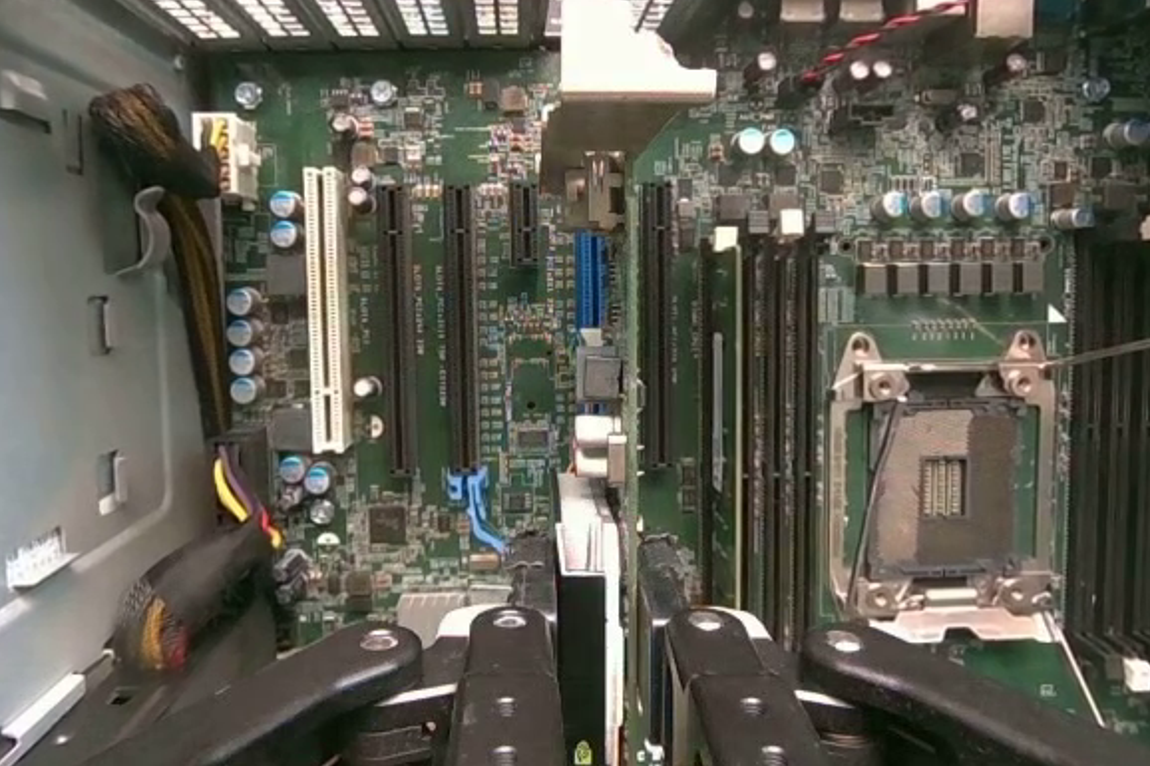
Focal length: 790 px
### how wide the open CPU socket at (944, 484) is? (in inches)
3.1 inches.

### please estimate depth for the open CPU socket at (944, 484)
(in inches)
10.1 inches.

